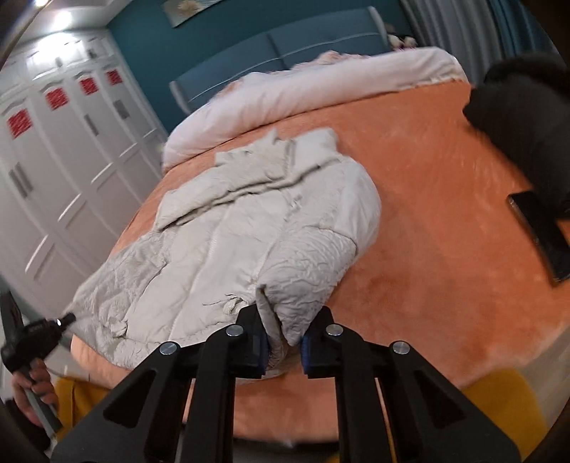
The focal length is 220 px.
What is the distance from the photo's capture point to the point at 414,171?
311mm

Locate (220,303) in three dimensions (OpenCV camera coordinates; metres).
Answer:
(-0.072, 0.081, 0.231)

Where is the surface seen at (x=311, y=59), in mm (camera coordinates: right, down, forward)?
(205, -1301, 1258)

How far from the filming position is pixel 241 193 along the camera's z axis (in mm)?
401

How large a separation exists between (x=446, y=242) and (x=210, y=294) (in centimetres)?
29.1

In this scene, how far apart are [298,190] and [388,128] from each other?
34.3 cm

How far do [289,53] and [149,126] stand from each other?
1.484 meters

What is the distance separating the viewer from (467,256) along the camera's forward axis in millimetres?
177

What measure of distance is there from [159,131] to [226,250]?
2222 millimetres

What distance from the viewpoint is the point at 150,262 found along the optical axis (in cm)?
38.1

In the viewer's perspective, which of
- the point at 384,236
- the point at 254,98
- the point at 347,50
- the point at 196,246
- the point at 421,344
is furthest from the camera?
the point at 347,50

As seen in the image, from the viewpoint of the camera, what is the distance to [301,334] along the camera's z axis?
0.278 ft

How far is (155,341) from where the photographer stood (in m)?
0.233

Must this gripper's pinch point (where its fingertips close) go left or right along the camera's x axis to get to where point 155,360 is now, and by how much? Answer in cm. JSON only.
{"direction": "left", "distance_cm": 4.7}

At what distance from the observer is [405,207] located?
27.0cm

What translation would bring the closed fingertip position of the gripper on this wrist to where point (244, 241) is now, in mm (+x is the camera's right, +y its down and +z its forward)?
(-54, -23, 161)

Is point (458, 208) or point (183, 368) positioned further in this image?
point (458, 208)

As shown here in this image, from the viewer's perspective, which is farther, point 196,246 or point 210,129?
point 210,129

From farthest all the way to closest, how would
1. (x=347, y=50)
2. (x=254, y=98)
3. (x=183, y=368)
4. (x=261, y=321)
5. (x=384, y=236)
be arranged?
(x=347, y=50) > (x=254, y=98) > (x=384, y=236) > (x=261, y=321) > (x=183, y=368)

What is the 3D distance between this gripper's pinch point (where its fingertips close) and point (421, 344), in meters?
0.141

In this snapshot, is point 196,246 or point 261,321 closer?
point 261,321

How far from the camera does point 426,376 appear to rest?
0.048 metres

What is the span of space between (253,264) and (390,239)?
168mm

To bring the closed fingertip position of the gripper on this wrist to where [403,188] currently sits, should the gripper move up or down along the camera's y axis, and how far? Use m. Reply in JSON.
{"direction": "up", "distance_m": 0.102}

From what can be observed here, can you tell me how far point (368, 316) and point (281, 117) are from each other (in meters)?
0.896

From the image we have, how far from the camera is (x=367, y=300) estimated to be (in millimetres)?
206

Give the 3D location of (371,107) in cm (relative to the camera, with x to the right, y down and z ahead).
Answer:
(30.3, -43.4, 62.8)
